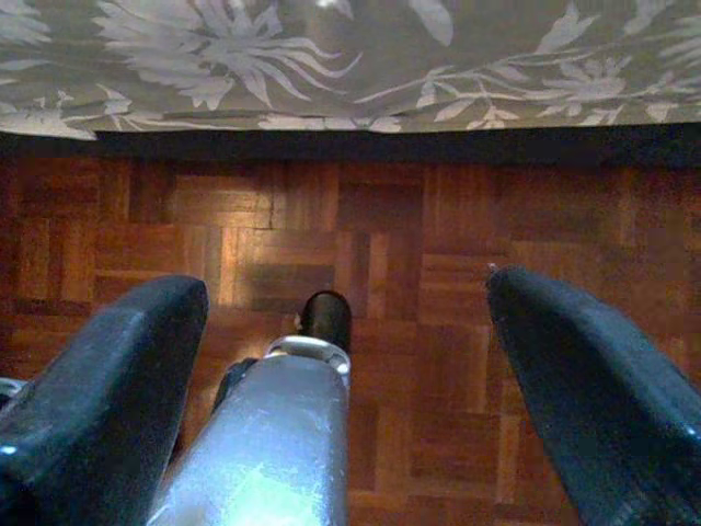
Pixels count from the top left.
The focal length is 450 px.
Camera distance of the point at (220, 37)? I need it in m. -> Approx. 0.303 m.
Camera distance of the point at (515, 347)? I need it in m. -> Approx. 0.094 m.
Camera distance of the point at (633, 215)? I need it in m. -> Approx. 0.631 m.
